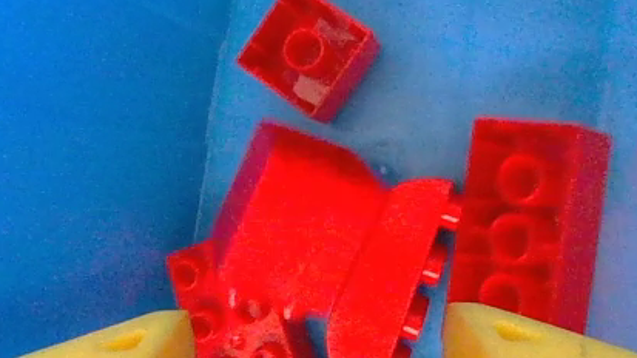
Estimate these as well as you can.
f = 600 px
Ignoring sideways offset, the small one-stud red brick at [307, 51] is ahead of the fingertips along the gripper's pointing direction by 10.5 cm.
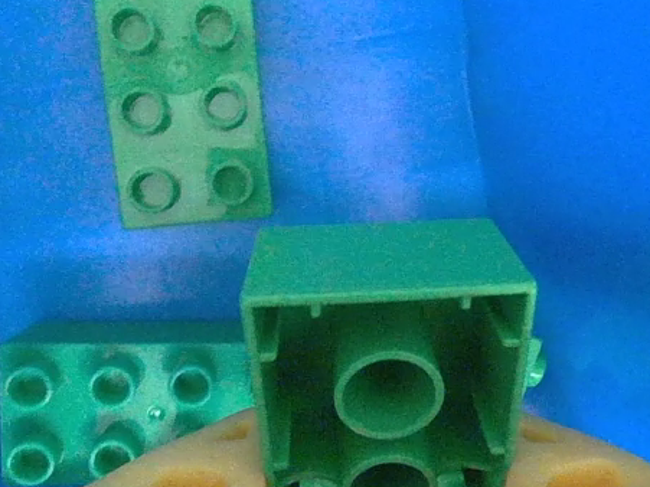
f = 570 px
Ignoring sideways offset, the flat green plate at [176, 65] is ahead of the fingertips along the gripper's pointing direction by 5.0 cm.
